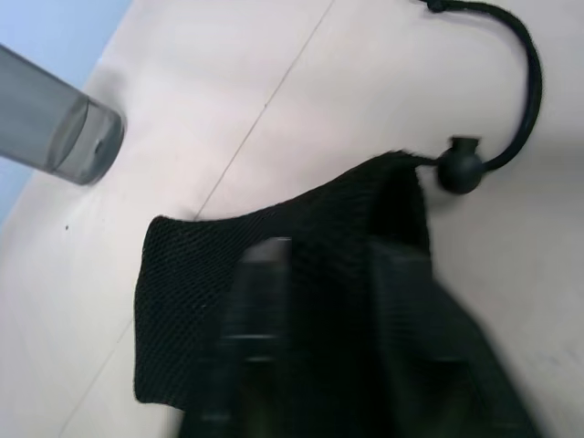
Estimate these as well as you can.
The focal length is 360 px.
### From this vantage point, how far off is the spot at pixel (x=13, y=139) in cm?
29.8 cm

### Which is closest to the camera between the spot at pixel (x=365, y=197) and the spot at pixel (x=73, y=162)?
the spot at pixel (x=365, y=197)

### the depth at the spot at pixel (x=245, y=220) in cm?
17.8 cm

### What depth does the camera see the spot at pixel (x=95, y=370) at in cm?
24.1 cm

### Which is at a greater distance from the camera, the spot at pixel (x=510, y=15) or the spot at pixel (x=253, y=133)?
the spot at pixel (x=253, y=133)

